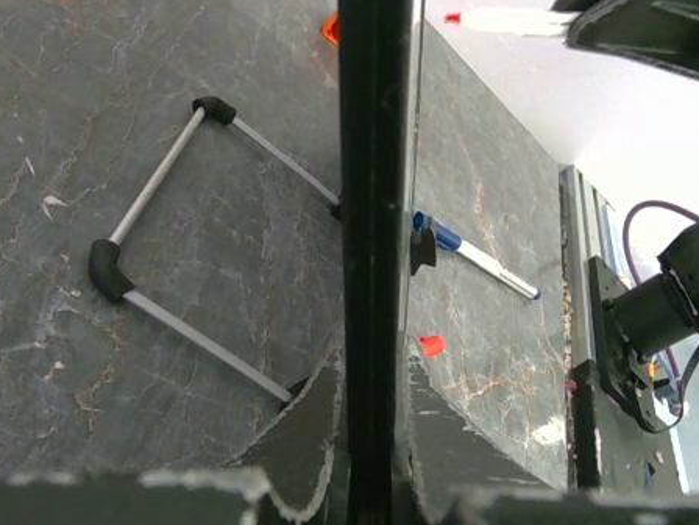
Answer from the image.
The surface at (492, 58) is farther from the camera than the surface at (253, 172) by 41.3 centimetres.
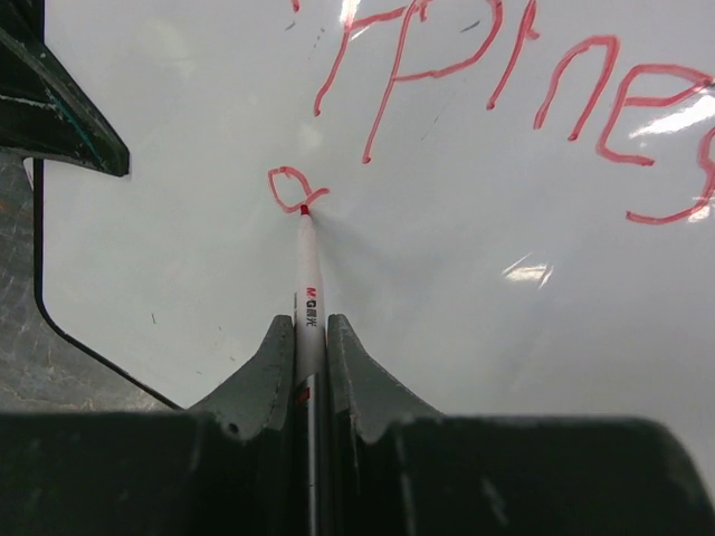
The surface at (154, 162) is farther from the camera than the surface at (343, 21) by 4.9 centimetres.
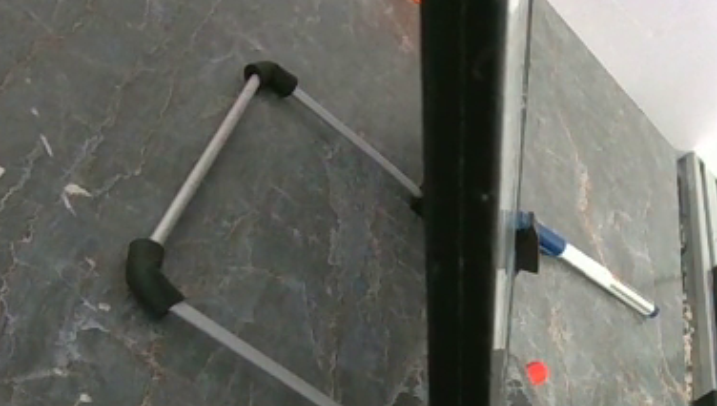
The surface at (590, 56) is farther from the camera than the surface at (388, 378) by 45.0 centimetres.
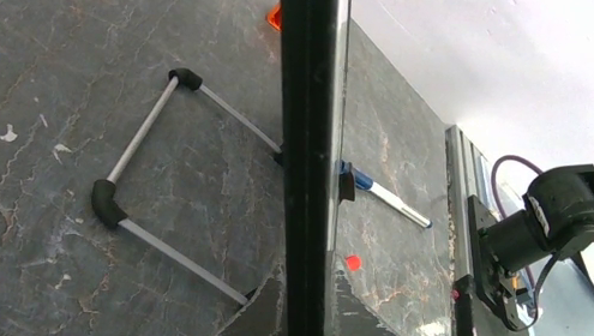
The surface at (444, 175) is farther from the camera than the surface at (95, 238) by 43.7 centimetres.
